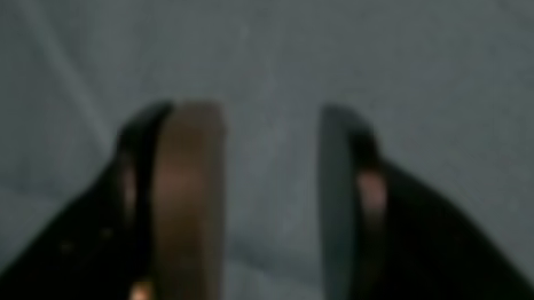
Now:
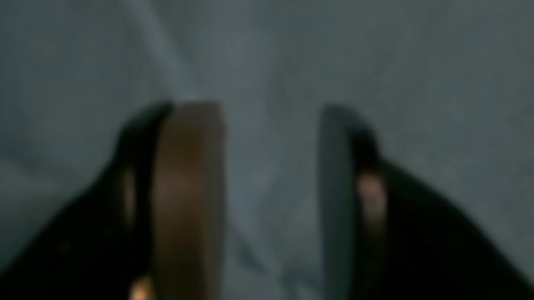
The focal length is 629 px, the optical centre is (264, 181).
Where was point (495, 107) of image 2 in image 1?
[316, 84]
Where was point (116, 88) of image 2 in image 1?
[28, 99]
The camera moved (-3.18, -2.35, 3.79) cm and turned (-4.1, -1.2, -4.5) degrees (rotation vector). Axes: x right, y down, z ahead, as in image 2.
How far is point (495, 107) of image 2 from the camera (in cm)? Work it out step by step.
Match in image 1: (316, 84)
Lens distortion: small
With the camera's turn undone = (316, 84) rotated by (4.1, 1.2, 4.5) degrees = (339, 42)
Disparity in x = 339 - 495 = -156 px
Pixels from centre = 339 - 264 = 75 px
Depth = (focal length * move right - pixels from centre * move ahead) / disparity = (629 * (-3.18) - 75 * 3.79) / (-156) = (-2000.22 - 284.25) / (-156) = -2284.47 / (-156) = 14.6 cm
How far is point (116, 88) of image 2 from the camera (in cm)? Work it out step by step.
Match in image 1: (28, 99)
Lens distortion: small
With the camera's turn undone = (28, 99) rotated by (4.1, 1.2, 4.5) degrees = (49, 36)
Disparity in x = 49 - 116 = -67 px
Pixels from centre = 49 - 264 = -215 px
Depth = (focal length * move right - pixels from centre * move ahead) / disparity = (629 * (-3.18) - (-215) * 3.79) / (-67) = (-2000.22 - (-814.85)) / (-67) = -1185.37 / (-67) = 17.7 cm
